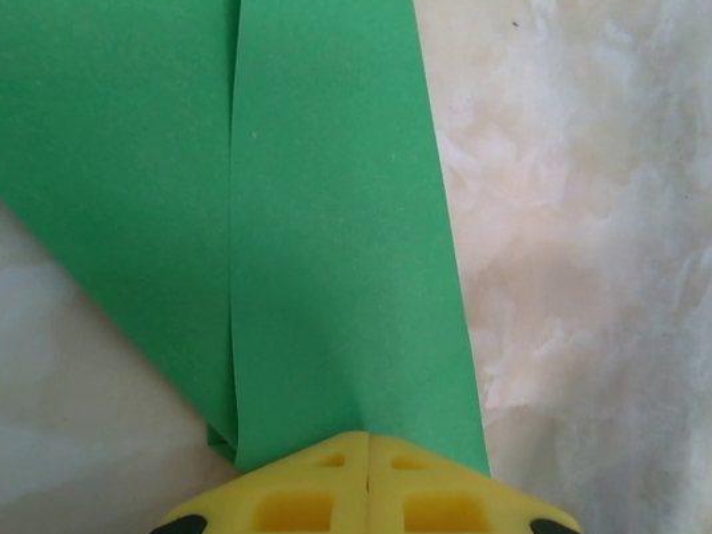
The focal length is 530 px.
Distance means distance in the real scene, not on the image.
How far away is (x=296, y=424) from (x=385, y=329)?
0.02 m

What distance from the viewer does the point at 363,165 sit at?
0.295ft

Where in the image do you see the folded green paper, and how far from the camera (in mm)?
(334, 213), 87 mm

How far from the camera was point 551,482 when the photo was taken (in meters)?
0.13

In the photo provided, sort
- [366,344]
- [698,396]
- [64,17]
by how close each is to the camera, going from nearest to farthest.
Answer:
[64,17] → [366,344] → [698,396]

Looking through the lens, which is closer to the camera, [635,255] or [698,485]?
[635,255]

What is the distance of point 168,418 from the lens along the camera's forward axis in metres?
0.08

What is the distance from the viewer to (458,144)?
0.10m

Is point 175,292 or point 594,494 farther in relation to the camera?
point 594,494

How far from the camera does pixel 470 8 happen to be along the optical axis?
0.342 feet

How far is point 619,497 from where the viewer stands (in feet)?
0.49

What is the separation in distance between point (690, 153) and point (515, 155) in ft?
0.28

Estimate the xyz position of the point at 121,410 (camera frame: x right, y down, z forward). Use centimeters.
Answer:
(-3.2, 2.0, 7.2)

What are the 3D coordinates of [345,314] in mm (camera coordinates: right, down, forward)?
(-2, 8, 90)

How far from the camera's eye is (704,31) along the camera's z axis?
0.16 meters

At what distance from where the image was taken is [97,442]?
0.07 metres

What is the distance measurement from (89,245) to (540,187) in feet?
0.31

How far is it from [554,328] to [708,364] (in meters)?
0.09
